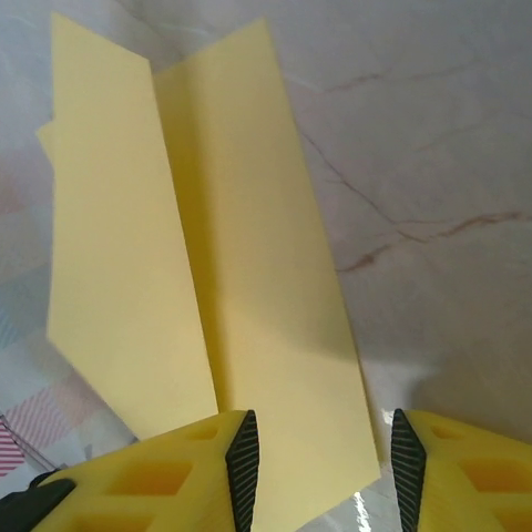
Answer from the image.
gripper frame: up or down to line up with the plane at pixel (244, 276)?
Up

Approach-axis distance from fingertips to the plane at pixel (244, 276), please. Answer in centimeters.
Approximately 2.9 centimeters

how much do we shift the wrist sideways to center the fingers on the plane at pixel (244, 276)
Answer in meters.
Left: 0.020 meters

